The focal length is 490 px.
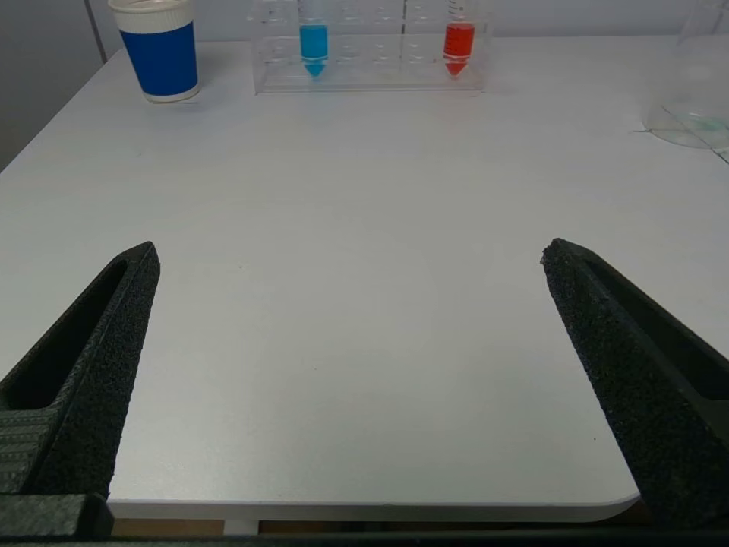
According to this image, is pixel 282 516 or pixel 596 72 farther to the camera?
pixel 596 72

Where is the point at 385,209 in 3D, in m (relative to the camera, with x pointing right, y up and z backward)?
(0.015, 0.048, -0.372)

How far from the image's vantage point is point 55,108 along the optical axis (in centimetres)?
74.6

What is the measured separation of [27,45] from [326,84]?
0.495 meters

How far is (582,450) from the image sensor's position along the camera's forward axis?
9.35 inches

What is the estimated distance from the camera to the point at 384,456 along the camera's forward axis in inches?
9.01

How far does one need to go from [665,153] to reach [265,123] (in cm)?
36.0

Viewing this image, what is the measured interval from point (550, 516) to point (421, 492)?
5.7 cm

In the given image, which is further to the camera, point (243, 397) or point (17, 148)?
point (17, 148)

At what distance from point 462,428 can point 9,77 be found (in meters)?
0.852

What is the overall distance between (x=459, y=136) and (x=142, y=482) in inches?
14.91

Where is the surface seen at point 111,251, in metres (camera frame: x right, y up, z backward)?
(-0.177, 0.015, -0.326)

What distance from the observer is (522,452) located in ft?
0.771

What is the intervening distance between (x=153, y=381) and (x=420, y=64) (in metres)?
0.426

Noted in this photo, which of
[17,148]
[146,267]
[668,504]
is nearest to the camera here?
[668,504]

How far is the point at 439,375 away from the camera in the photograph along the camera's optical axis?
0.867 ft

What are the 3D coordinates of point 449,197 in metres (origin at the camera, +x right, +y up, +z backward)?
(0.064, 0.059, -0.387)

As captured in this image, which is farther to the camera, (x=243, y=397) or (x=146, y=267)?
(x=243, y=397)

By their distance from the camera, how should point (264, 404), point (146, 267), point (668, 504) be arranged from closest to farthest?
point (668, 504)
point (146, 267)
point (264, 404)

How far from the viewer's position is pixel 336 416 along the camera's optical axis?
243 millimetres

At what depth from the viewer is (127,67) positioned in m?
0.571

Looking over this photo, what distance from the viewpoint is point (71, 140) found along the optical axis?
43.9cm

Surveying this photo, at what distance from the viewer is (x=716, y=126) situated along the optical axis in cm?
46.2
